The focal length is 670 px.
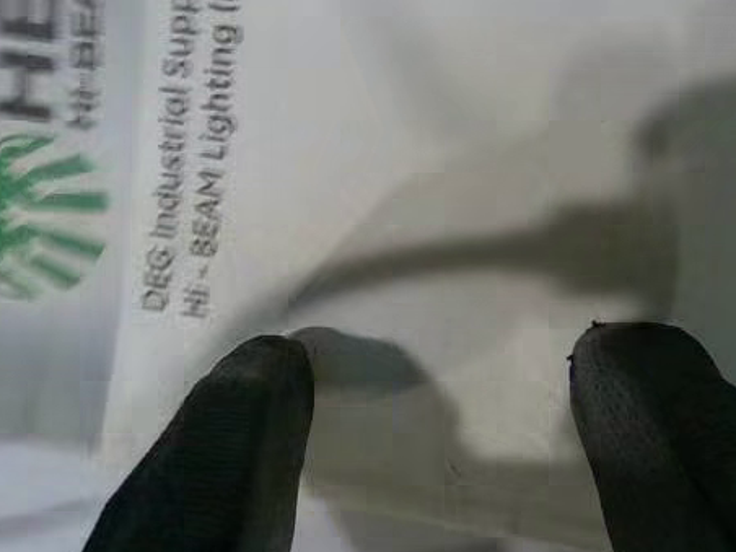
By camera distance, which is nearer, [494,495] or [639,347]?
[639,347]

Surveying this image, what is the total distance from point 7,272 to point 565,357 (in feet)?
0.299

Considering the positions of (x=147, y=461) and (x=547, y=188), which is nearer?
(x=147, y=461)

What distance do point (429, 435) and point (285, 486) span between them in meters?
0.029

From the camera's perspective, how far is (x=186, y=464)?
2.65 inches

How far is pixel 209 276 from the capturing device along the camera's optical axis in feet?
0.352

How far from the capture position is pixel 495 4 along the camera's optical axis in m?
0.091

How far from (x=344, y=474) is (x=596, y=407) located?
44mm

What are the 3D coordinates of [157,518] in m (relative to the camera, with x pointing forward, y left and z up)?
(0.062, 0.020, -0.023)

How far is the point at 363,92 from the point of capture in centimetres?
9.8

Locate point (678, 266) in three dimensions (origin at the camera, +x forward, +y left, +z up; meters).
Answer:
(0.094, -0.046, 0.001)

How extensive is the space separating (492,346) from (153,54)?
6.7cm

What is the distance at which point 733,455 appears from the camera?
6.1cm

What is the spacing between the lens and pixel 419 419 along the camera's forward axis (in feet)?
0.356

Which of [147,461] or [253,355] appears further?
[253,355]

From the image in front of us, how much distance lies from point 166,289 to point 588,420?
0.226 ft

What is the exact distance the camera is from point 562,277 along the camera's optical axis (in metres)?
0.101

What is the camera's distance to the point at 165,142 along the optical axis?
0.097 meters

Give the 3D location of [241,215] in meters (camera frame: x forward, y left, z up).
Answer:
(0.103, 0.019, 0.009)

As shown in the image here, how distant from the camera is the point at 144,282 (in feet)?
0.350
